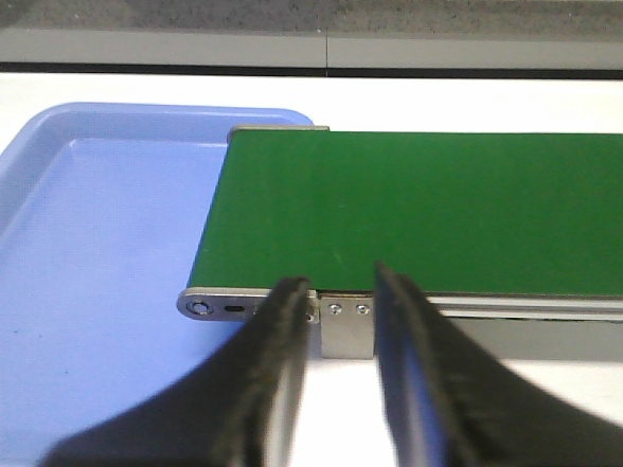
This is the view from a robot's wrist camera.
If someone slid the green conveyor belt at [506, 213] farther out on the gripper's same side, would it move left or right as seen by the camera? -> right
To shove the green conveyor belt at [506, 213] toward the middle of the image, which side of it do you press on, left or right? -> right
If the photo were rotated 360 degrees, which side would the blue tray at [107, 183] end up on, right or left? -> left
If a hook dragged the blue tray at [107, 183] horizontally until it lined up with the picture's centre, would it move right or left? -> right
